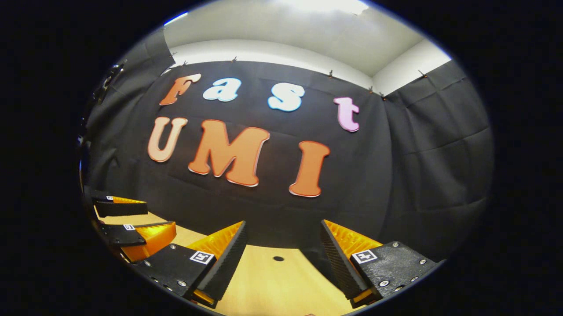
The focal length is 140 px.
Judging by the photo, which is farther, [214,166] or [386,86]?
[386,86]

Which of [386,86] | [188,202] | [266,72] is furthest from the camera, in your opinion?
[386,86]

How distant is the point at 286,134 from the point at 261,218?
47.7 centimetres

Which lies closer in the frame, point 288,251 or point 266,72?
point 288,251

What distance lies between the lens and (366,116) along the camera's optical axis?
79.2cm

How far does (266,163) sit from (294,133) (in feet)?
0.713

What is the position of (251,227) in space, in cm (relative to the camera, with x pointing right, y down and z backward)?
(-15.2, 36.6, -60.6)

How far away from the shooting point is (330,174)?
26.73 inches

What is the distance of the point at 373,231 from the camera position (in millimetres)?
640

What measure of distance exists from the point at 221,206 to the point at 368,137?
3.101ft

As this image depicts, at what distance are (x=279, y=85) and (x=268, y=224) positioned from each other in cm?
88.7

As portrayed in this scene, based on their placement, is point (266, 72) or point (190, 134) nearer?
point (190, 134)

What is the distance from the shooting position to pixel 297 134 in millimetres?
687

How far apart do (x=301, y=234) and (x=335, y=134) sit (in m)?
0.630

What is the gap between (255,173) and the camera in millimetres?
628

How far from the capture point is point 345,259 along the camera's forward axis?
0.063 metres

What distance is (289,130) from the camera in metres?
0.685

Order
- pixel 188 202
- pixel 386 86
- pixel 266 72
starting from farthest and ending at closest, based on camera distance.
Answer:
pixel 386 86
pixel 266 72
pixel 188 202

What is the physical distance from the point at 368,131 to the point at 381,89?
97.7 cm

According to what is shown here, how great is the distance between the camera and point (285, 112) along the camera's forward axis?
27.83 inches

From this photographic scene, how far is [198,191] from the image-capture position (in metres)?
0.585

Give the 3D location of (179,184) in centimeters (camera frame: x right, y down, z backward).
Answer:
(-52.7, 13.1, -57.0)

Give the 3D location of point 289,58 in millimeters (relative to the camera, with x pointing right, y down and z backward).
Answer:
(67, -1178, -1054)
